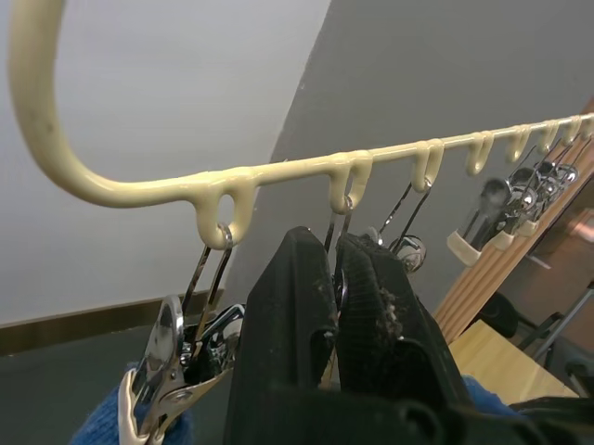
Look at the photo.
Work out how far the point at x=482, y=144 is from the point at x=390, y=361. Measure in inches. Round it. The distance is about 5 inches.
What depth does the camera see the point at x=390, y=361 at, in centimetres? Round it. Somewhere near 6 centimetres.
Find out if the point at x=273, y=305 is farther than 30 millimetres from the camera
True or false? True.
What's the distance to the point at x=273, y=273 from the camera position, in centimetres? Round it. 8 centimetres or so.
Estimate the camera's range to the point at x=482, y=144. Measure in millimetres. I'd estimate 157 millimetres.
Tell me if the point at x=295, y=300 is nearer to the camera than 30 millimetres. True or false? False.
